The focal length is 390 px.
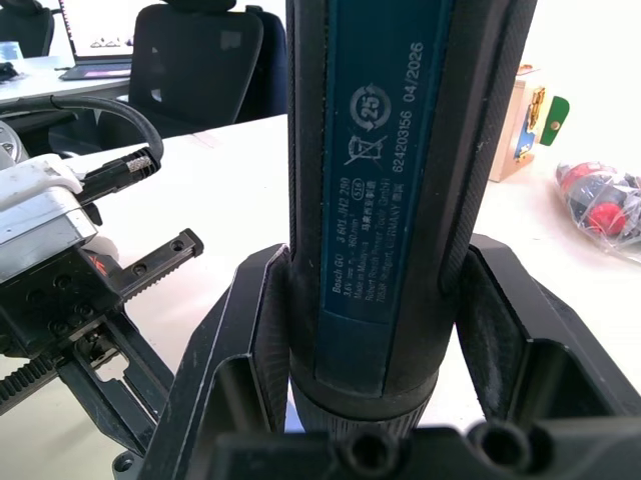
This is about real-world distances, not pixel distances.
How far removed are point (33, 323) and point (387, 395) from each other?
0.430 feet

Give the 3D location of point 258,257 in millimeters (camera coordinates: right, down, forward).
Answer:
(-13, 4, 84)

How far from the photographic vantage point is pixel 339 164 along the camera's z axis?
6.2cm

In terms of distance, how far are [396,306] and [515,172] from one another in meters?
0.480

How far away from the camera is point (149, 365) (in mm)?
143

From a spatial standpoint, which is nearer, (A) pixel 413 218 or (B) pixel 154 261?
(A) pixel 413 218

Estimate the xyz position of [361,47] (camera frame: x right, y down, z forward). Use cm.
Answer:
(0.6, -2.8, 5.6)

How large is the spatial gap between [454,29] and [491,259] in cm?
4.1

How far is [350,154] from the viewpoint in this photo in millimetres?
61

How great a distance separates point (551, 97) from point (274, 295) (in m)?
0.595

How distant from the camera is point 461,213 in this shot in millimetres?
66

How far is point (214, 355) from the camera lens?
6.2 cm

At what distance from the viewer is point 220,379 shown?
0.197ft

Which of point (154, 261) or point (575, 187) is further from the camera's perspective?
point (575, 187)

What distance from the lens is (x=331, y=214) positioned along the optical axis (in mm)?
66

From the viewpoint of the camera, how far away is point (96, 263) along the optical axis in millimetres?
155

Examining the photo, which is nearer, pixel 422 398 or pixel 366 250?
pixel 366 250
